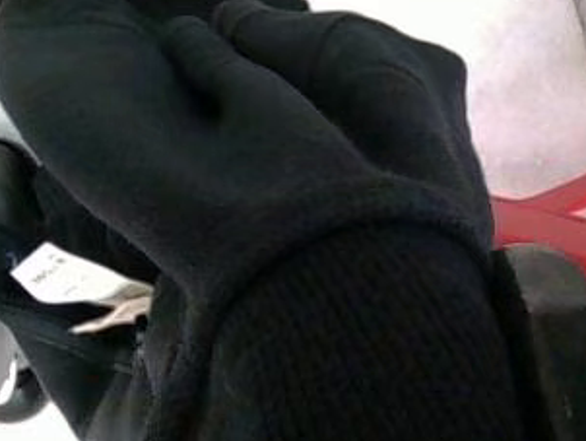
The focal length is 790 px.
[request] distance from camera to the spot at x=138, y=109?
A. 22.1cm
B. 43.1cm
C. 11.3cm
[reply] C. 11.3cm
[request] Measured from the camera, is the spot at x=35, y=129 farther than the spot at x=284, y=257?
A. No
B. Yes
[reply] B. Yes
[request] In this image, which is closer: the spot at x=227, y=45 or the spot at x=313, y=201?
A. the spot at x=313, y=201
B. the spot at x=227, y=45
[reply] A. the spot at x=313, y=201
